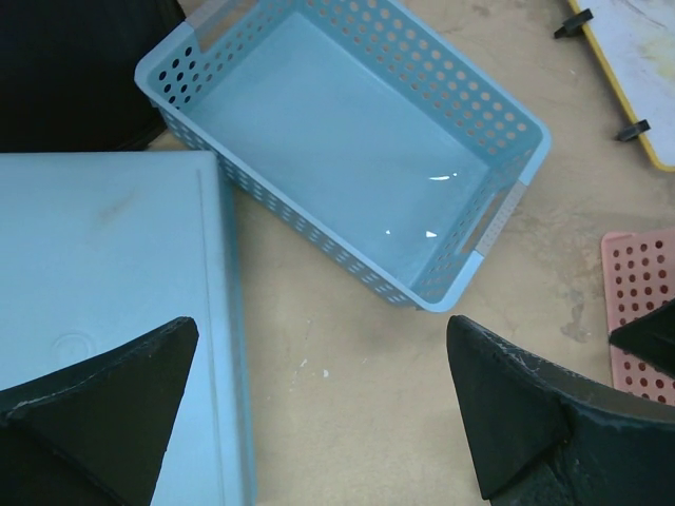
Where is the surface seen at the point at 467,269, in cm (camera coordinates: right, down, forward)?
(9.8, 1.0, 32.3)

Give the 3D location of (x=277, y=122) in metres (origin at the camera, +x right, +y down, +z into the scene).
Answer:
(-0.064, -0.131, 0.401)

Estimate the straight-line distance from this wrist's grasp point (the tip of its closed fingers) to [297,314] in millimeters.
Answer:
225

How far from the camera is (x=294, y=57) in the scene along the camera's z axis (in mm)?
419

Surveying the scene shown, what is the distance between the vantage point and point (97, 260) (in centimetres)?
26.6

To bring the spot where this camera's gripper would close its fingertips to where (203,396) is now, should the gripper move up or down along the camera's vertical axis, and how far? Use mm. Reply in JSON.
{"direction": "down", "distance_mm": 66}

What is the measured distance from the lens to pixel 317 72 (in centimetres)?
42.2

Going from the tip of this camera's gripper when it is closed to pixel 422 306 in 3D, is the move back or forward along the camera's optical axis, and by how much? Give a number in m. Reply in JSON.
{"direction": "forward", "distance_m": 0.160}

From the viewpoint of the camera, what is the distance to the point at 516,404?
0.09m

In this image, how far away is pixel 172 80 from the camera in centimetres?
32.6

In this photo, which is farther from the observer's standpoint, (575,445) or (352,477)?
(352,477)

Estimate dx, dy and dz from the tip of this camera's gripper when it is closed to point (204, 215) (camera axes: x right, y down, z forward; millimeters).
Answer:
(-89, -54, 140)

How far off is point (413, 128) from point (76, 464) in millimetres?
415

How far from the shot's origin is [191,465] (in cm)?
25.4

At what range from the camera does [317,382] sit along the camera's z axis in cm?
36.2

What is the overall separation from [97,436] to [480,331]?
101 mm

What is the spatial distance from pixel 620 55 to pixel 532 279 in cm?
29.1

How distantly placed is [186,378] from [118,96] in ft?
0.83

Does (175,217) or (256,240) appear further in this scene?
(256,240)

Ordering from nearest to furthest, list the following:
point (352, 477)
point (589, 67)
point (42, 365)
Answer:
1. point (42, 365)
2. point (352, 477)
3. point (589, 67)

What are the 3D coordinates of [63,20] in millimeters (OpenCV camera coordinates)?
(-158, -134, 230)

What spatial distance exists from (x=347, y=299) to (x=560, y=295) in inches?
9.24

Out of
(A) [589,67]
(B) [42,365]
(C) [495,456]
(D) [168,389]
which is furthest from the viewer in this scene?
(A) [589,67]

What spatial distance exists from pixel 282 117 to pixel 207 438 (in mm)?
291

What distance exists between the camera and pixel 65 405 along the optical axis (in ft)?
0.25

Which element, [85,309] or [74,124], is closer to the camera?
[85,309]

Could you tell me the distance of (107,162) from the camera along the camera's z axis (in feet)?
0.92
